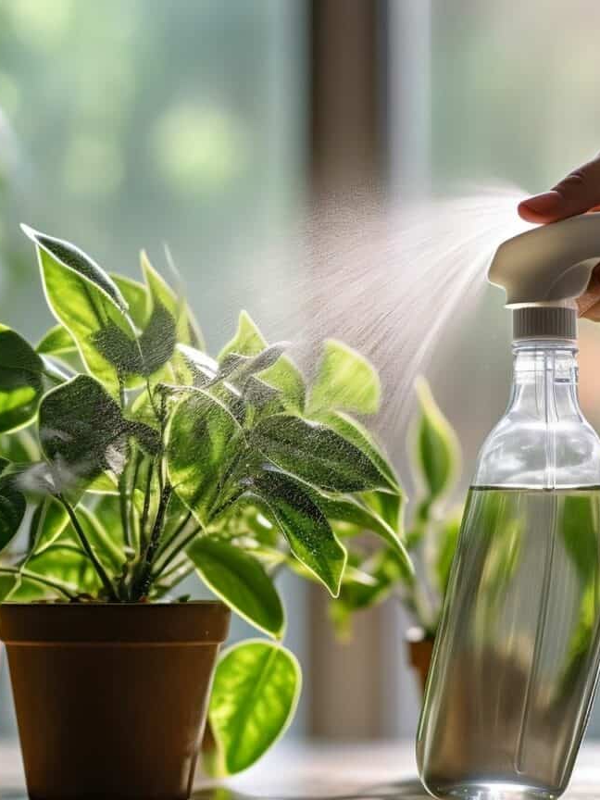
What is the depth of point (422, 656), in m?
1.001
